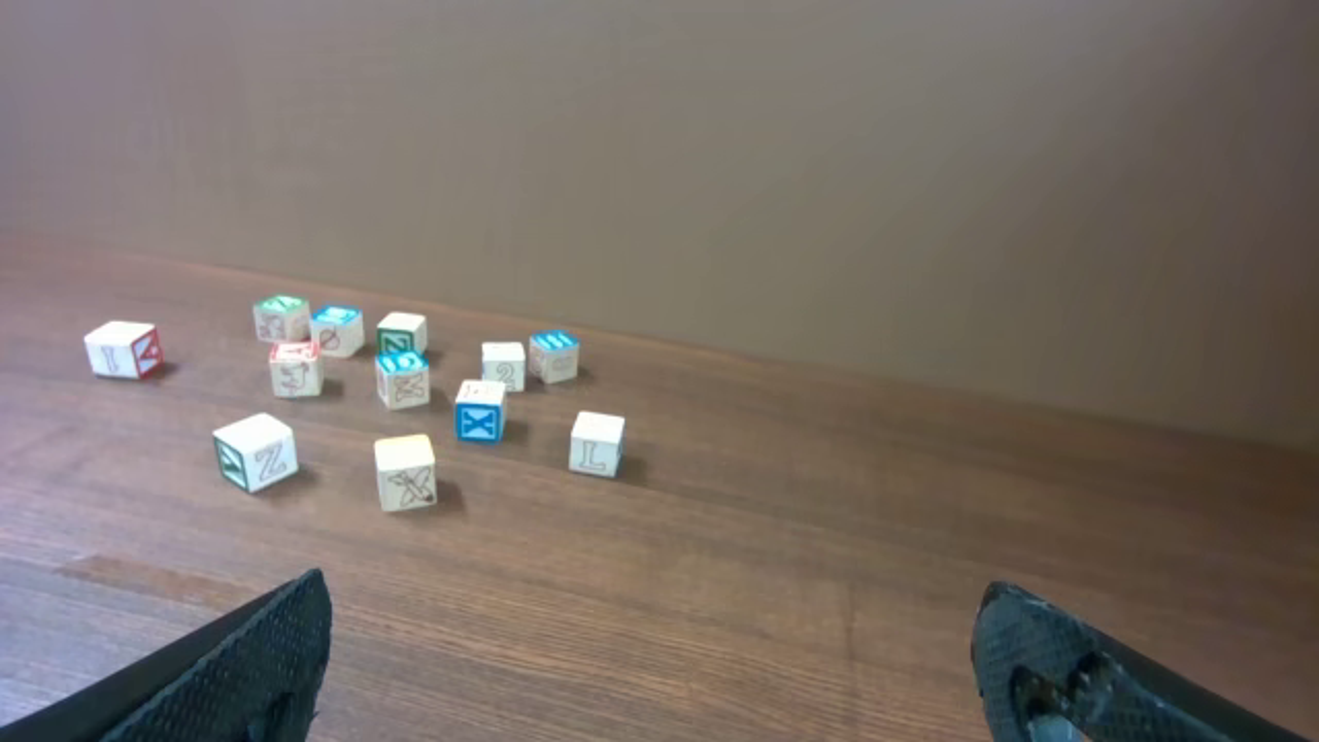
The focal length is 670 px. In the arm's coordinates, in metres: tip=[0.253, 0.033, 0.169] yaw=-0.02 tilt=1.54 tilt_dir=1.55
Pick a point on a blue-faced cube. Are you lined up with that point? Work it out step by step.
Blue-faced cube: pixel (479, 402)
Spot straight below the gripper: below the picture
Offset right in the picture ≈ -0.100 m
Offset up in the picture ≈ 0.315 m
Picture right, in the arm's axes = (cos(yaw), sin(yaw)) = (cos(-0.02), sin(-0.02)) = (1.000, -0.020)
Picture up, in the arm's axes = (-sin(yaw), cos(yaw)) = (0.020, 1.000)
Move = offset right × picture right + offset up × picture up = -0.100 × (1.000, -0.020) + 0.315 × (0.020, 1.000) = (-0.094, 0.317) m
Goal = tip + move = (0.253, 0.033) + (-0.094, 0.317) = (0.159, 0.350) m
Distance to move = √((-0.094)² + 0.317²) = 0.331 m
Lined up (within 0.02 m)? 0.331 ≥ 0.02, so no
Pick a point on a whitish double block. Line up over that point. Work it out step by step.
Whitish double block: pixel (254, 442)
Spot straight below the gripper: below the picture
Offset right in the picture ≈ -0.208 m
Offset up in the picture ≈ 0.243 m
Picture right, in the arm's axes = (cos(yaw), sin(yaw)) = (cos(-0.02), sin(-0.02)) = (1.000, -0.020)
Picture up, in the arm's axes = (-sin(yaw), cos(yaw)) = (0.020, 1.000)
Move = offset right × picture right + offset up × picture up = -0.208 × (1.000, -0.020) + 0.243 × (0.020, 1.000) = (-0.203, 0.247) m
Goal = tip + move = (0.253, 0.033) + (-0.203, 0.247) = (0.050, 0.280) m
Distance to move = √((-0.203)² + 0.247²) = 0.320 m
Lined up to begin with (within 0.02 m)? 0.320 ≥ 0.02, so no
